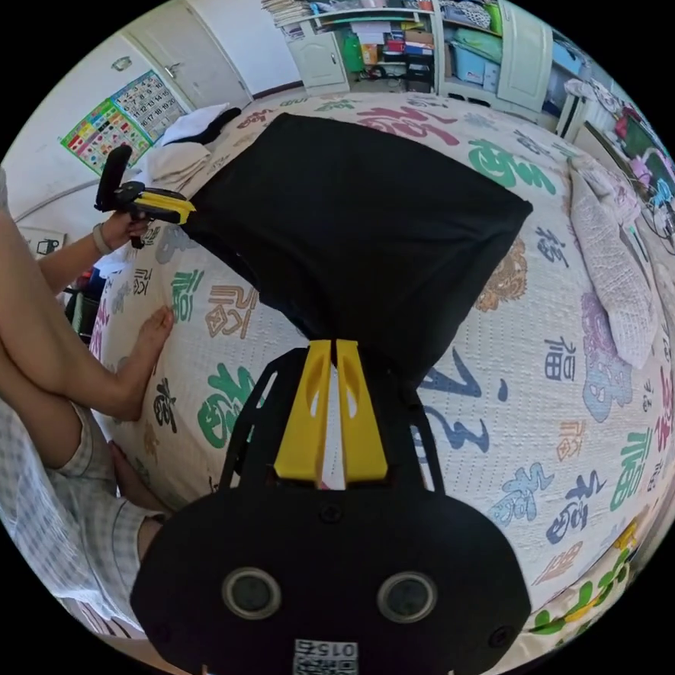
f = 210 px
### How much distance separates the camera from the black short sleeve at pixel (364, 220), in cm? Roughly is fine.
23

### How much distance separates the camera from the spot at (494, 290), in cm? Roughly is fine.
19

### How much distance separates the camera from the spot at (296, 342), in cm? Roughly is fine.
22

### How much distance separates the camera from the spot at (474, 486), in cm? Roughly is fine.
15

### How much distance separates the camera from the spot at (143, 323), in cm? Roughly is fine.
31

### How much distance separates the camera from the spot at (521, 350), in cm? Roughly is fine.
17

